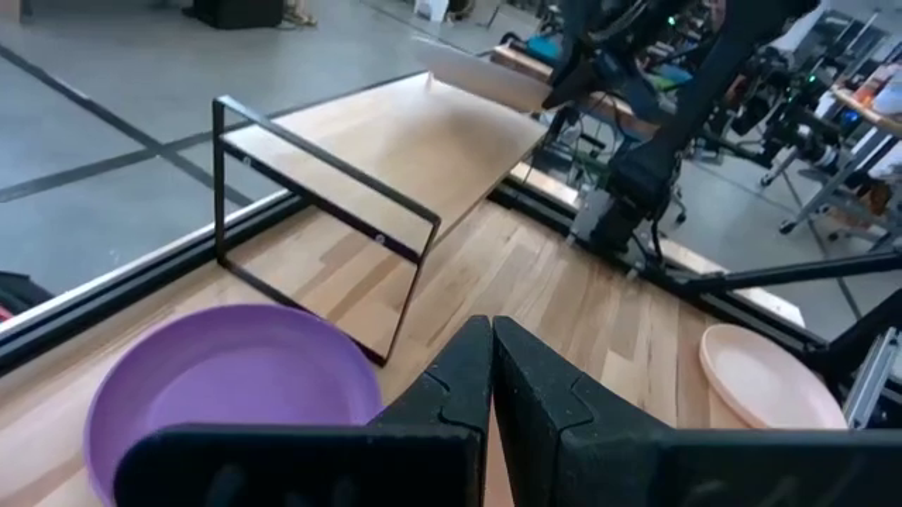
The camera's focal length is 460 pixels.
Q1. Which way must the purple plate at pixel (x=224, y=395) move, left or right in the image, to line up with the gripper?
A1. right

Q2. The gripper won't move. Which way, right or left in this image, does the shelf board at pixel (x=409, y=141) have to travel to get in line with it?
A2. right

Q3. In the image, is the shelf board at pixel (x=409, y=141) down or up with respect to the purple plate at pixel (x=224, y=395)?
A3. up

